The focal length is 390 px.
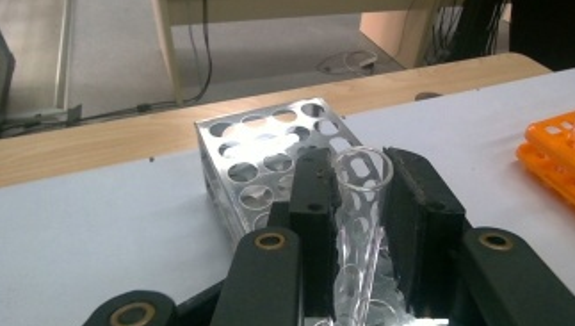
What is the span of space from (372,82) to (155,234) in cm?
35.5

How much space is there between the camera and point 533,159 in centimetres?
34.8

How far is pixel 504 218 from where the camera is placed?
317mm

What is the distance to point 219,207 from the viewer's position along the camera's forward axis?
0.919 ft

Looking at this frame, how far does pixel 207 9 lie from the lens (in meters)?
1.426

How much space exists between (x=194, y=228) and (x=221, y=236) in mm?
22

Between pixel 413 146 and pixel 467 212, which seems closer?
pixel 467 212

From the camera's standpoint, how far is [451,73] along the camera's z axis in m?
0.553

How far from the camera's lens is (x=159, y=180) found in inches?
13.40

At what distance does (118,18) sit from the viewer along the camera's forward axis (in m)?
2.337

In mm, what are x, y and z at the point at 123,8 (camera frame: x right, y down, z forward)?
(-990, -942, 2466)

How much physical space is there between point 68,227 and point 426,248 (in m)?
0.296

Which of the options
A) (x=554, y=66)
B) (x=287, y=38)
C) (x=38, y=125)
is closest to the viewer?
(x=554, y=66)

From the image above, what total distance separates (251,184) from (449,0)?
5.791ft

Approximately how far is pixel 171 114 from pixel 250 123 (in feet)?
0.654

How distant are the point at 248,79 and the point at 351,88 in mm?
1373

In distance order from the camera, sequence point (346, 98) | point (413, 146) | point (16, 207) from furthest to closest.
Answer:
point (346, 98) > point (413, 146) > point (16, 207)

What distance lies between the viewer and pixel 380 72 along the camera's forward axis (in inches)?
75.47

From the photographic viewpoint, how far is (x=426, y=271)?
79mm

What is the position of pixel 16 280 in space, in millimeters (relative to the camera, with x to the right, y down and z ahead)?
(-178, 78, 266)

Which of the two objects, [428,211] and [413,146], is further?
[413,146]

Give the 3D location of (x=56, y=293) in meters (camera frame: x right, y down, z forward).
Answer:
(-0.149, 0.085, 0.259)

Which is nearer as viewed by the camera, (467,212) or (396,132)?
(467,212)
